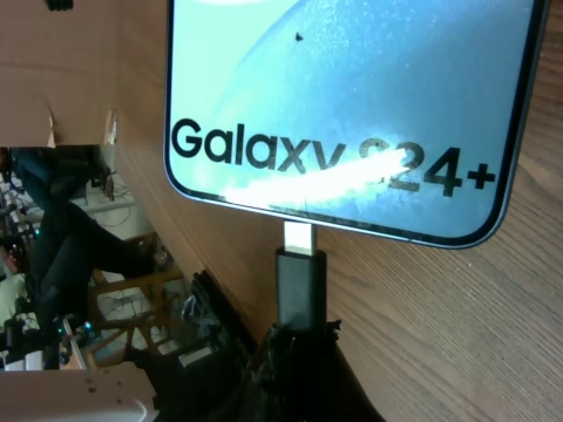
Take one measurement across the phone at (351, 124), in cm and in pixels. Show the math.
Real size ≈ 7.4 cm
Edge pixels: (165, 124), (523, 124)
Apparent size = 523 − 165 = 358 px
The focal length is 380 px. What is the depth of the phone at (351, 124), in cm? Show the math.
Distance = focal length × real size ÷ apparent size = 380 × 7.4 ÷ 358 = 7.9 cm
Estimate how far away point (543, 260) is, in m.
0.239
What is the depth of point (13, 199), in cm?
212.1
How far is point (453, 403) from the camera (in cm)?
30.2
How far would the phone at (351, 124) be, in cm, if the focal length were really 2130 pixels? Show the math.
Distance = focal length × real size ÷ apparent size = 2130 × 7.4 ÷ 358 = 44.0 cm
